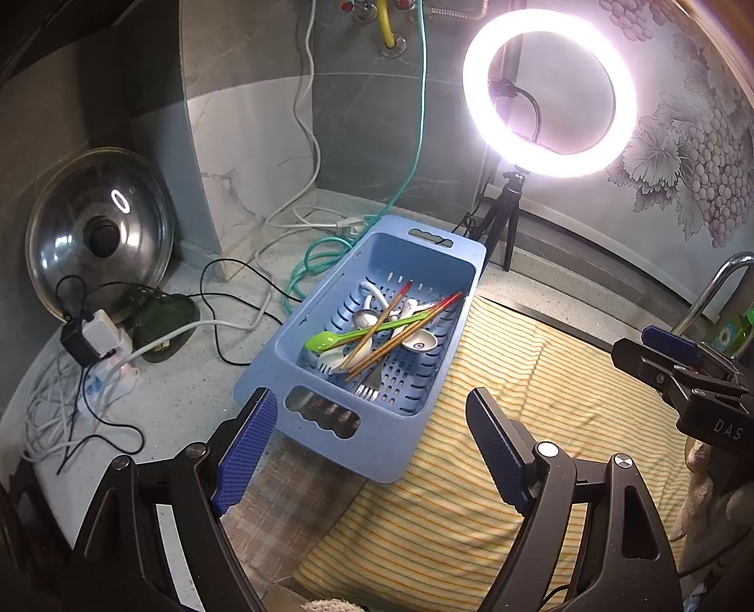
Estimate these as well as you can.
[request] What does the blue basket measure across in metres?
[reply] Approximately 0.178 metres.
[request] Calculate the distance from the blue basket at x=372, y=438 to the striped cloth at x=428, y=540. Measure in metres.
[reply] I'd say 0.118 metres.
